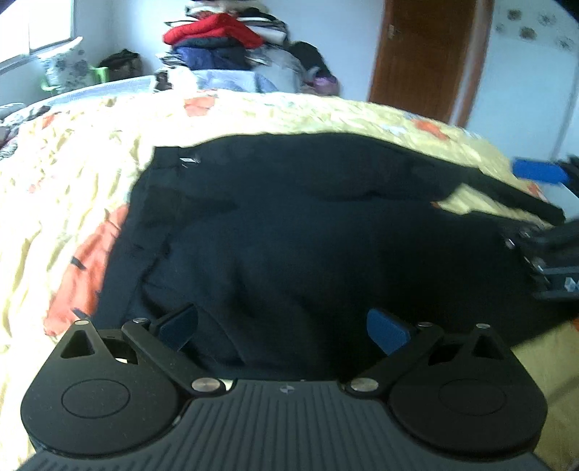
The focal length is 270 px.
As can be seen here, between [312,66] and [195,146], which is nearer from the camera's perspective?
[195,146]

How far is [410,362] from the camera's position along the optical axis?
0.068 meters

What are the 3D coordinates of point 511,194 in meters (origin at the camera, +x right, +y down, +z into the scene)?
(0.431, -0.093, 0.379)

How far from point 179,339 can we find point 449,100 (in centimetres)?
305.7

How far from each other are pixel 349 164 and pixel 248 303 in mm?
245

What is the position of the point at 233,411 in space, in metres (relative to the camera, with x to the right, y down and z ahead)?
(-0.012, 0.037, 0.050)

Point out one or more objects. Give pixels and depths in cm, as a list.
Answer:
- bed [72, 174]: 32.3 cm
- brown wooden door [427, 54]: 185.9 cm
- pants [470, 259]: 24.9 cm

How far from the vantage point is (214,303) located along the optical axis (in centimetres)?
19.5

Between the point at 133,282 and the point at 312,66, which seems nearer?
the point at 133,282

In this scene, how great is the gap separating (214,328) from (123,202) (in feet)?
0.698

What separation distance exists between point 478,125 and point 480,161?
107.0 centimetres

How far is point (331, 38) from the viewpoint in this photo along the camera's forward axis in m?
1.947

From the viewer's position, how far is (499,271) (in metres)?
0.240

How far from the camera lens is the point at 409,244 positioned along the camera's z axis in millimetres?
257

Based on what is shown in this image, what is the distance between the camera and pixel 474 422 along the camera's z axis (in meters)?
0.038

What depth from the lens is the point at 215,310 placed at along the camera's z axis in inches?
7.51

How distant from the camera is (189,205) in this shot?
0.276 meters

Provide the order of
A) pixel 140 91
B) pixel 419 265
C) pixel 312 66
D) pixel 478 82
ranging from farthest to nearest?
1. pixel 312 66
2. pixel 478 82
3. pixel 140 91
4. pixel 419 265
